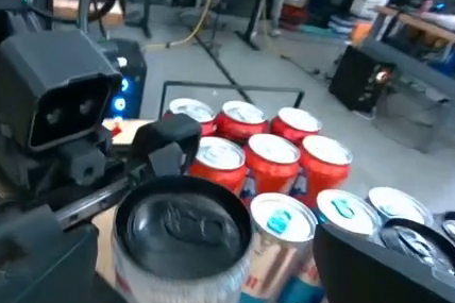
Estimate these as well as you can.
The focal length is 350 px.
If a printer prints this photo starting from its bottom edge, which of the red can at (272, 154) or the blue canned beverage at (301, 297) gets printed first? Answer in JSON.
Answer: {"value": "the blue canned beverage"}
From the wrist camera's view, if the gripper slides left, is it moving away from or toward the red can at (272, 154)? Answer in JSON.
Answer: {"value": "away from"}
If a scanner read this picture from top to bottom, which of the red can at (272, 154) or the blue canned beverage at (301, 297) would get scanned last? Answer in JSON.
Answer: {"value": "the blue canned beverage"}
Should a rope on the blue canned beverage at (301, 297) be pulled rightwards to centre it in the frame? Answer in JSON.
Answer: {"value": "no"}
